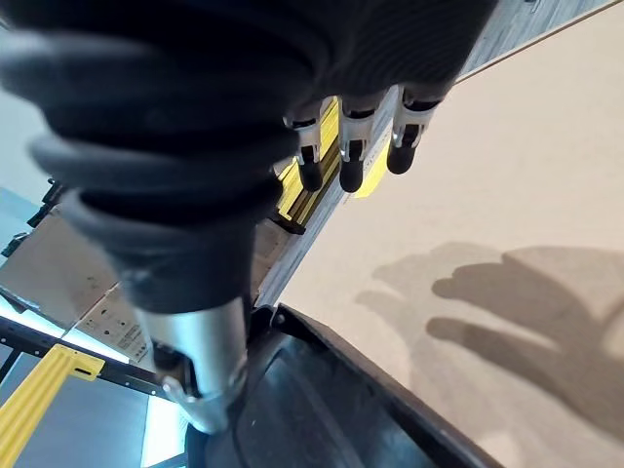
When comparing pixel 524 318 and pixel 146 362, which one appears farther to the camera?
pixel 146 362

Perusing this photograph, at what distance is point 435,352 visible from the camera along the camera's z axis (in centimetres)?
14.7

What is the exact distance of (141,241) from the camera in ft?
0.184

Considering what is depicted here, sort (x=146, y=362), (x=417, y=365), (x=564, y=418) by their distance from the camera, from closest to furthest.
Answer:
(x=564, y=418) → (x=417, y=365) → (x=146, y=362)

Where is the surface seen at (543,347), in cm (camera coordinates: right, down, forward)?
(9.3, 3.7, 11.6)

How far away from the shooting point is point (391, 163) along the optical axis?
0.495 feet

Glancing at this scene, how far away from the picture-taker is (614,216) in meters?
0.122

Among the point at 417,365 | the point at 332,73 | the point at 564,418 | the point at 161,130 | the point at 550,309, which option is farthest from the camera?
the point at 417,365

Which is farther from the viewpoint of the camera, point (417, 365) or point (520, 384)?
point (417, 365)

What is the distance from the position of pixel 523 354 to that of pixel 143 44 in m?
0.151

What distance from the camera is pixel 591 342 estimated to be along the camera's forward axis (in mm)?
105

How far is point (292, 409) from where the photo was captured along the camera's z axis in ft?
0.560

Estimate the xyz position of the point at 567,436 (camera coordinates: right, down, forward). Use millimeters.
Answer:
(87, 60, 97)

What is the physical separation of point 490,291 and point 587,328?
3.9 centimetres

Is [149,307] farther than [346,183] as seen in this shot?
No

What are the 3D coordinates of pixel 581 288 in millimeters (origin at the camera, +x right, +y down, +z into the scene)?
(109, 15, 117)

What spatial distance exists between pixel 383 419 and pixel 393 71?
12.9 centimetres

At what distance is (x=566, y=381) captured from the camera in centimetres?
10.5

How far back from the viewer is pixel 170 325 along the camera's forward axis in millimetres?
67

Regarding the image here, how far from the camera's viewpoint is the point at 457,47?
7.9cm

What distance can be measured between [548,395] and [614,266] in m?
0.053

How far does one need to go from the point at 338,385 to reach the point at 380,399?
0.028 m

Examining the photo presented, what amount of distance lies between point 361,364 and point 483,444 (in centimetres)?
5.3
